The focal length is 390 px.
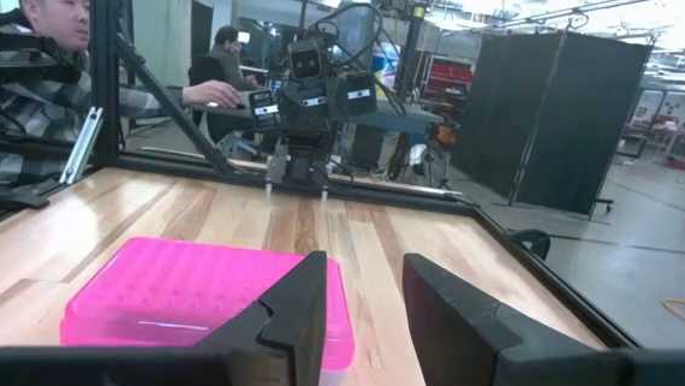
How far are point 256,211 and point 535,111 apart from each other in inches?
150.71

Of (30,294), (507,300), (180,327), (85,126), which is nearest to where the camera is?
(180,327)

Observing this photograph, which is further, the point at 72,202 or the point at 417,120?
the point at 417,120

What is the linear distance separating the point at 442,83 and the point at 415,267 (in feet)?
16.56

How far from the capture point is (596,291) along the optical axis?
2614 mm

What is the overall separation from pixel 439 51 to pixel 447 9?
46.4cm

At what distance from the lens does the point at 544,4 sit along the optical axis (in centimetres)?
453.9

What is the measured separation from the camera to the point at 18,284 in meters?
0.36

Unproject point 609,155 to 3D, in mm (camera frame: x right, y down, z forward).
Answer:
(2621, -364, 3902)

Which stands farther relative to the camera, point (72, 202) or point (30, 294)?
point (72, 202)

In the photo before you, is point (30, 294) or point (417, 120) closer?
point (30, 294)

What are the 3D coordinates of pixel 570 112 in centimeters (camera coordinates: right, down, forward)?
(216.3, -76.4, 378.2)

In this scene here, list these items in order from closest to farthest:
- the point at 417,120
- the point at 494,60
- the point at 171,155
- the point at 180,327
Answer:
the point at 180,327 → the point at 171,155 → the point at 417,120 → the point at 494,60

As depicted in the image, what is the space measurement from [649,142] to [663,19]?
1382 millimetres

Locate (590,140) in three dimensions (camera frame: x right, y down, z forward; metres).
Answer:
(2.405, -0.512, 3.858)

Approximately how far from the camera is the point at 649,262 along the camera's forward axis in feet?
10.72

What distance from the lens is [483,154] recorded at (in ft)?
14.75

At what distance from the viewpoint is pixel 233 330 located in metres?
0.06

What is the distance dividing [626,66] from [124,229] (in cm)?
441.9

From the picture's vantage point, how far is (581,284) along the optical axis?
8.756 ft

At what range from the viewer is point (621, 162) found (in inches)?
203.25

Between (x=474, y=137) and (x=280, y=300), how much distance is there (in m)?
4.90

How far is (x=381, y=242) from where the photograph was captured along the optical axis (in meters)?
0.61
